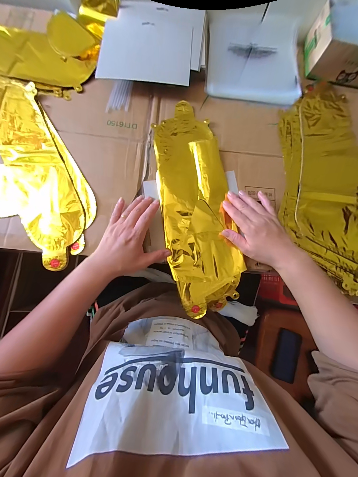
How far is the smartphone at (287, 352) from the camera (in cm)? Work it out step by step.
Edges: (292, 331), (280, 380)
Real span across the line of sight ≈ 17.4 cm
Span in pixels = √((292 - 280)² + (380 - 331)²) = 50 px
Focal length ≈ 170 px
Depth = focal length · real span / span in pixels = 170 · 17.4 / 50 = 59.2 cm
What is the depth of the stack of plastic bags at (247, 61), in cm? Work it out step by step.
Edges: (207, 62), (297, 62)
Real span across the line of sight ≈ 21.0 cm
Span in pixels = 297 - 207 = 90 px
Depth = focal length · real span / span in pixels = 170 · 21.0 / 90 = 39.7 cm
